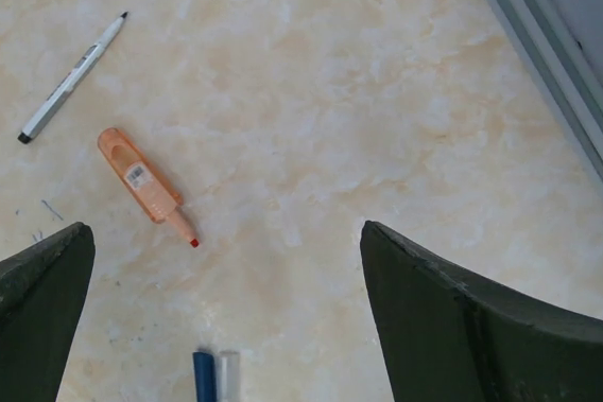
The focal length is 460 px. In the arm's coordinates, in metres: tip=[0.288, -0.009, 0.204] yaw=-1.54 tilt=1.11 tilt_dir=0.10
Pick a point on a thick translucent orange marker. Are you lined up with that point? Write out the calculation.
Thick translucent orange marker: pixel (155, 195)
Spot straight below the gripper: (268, 256)
Gap right in the picture: about -0.081 m
Gap up in the picture: about 0.044 m
Picture right, in the arm's axes = (cos(yaw), sin(yaw)) = (cos(-1.54), sin(-1.54)) = (0.031, -1.000)
Picture up, in the arm's axes = (-sin(yaw), cos(yaw)) = (1.000, 0.031)
Move = gap right * picture right + gap up * picture up = -0.081 * (0.031, -1.000) + 0.044 * (1.000, 0.031) = (0.041, 0.082) m
Target = tip + move = (0.288, -0.009) + (0.041, 0.082) = (0.329, 0.073) m
Length of the move = sqrt(0.041^2 + 0.082^2) = 0.092 m
Lined up (within 0.02 m)? 0.092 >= 0.02, so no
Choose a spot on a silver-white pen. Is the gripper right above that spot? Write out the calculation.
Silver-white pen: pixel (87, 63)
Spot straight below the gripper: (268, 256)
Gap right in the picture: about -0.142 m
Gap up in the picture: about 0.152 m
Picture right, in the arm's axes = (cos(yaw), sin(yaw)) = (cos(-1.54), sin(-1.54)) = (0.031, -1.000)
Picture up, in the arm's axes = (-sin(yaw), cos(yaw)) = (1.000, 0.031)
Move = gap right * picture right + gap up * picture up = -0.142 * (0.031, -1.000) + 0.152 * (1.000, 0.031) = (0.148, 0.147) m
Target = tip + move = (0.288, -0.009) + (0.148, 0.147) = (0.436, 0.138) m
Length of the move = sqrt(0.148^2 + 0.147^2) = 0.209 m
Lined up (within 0.02 m)? 0.209 >= 0.02, so no
